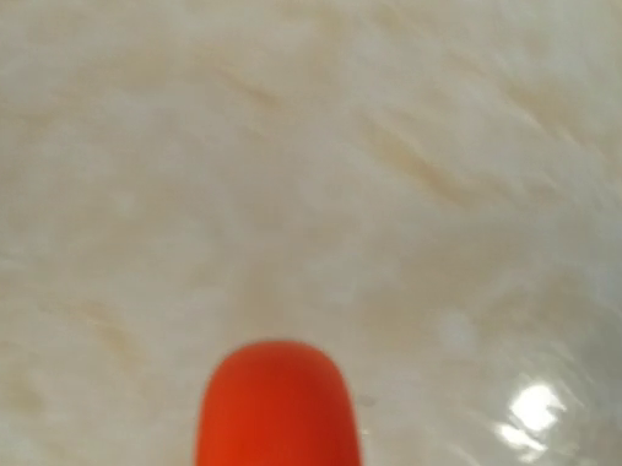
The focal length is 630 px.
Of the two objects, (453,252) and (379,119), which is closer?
(453,252)

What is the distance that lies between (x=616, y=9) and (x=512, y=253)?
12.7 centimetres

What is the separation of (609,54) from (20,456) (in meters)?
0.30

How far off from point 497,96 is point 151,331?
0.572ft

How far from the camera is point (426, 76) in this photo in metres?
0.27

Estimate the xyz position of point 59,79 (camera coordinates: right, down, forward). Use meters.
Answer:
(-0.162, -0.100, 0.381)

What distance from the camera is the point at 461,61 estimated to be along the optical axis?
26.8cm

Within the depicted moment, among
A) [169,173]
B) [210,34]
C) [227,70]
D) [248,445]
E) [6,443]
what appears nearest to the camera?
[248,445]

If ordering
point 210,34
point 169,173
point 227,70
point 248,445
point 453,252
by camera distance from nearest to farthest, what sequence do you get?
point 248,445 < point 453,252 < point 169,173 < point 227,70 < point 210,34

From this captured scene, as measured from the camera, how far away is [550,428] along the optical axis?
183 mm

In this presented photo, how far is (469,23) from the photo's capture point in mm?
277

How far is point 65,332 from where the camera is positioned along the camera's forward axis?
0.27 metres

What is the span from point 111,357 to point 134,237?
59mm

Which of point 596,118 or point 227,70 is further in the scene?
point 227,70

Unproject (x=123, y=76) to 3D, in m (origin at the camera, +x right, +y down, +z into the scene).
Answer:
(-0.110, -0.093, 0.354)

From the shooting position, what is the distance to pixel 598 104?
23.3cm

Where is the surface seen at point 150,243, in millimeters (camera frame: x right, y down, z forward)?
(-73, 5, 281)

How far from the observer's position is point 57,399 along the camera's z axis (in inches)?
10.10

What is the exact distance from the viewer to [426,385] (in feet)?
0.67

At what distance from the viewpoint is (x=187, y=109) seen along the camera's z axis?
31.7 centimetres

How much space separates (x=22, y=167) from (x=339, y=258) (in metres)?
0.22
